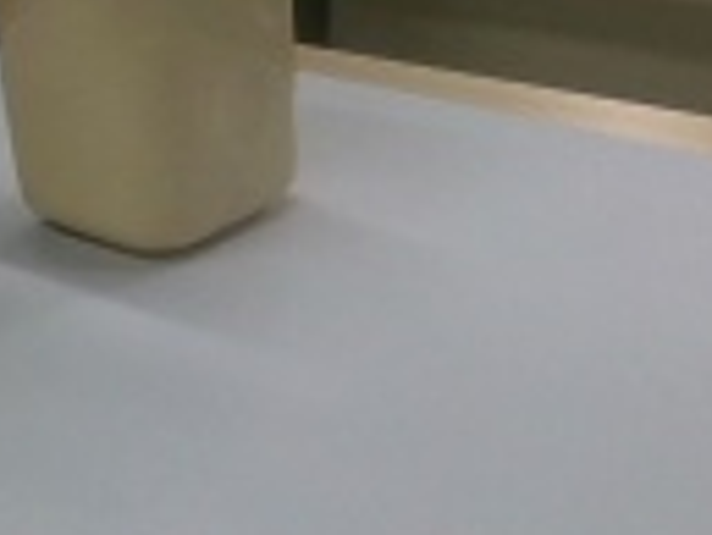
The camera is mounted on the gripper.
Q1. Point (80, 333) or point (30, 443), which one's closer?
A1. point (30, 443)

Q2. Give the depth of point (692, 328) relative to the camera. (Unit: mm)
A2. 356

Q3. closer to camera: point (637, 306) or point (538, 179)?
A3. point (637, 306)

Q4. What depth does the camera see point (13, 63) at? (Unit: mm)
A4. 401

Q5. Tell me how far into the scene point (52, 168) sits, measured from the camera. (Unit: mm)
A5. 411

Q6. Give an estimate of the distance between point (692, 328) and point (13, 63). (Unit: mm)
A6. 232

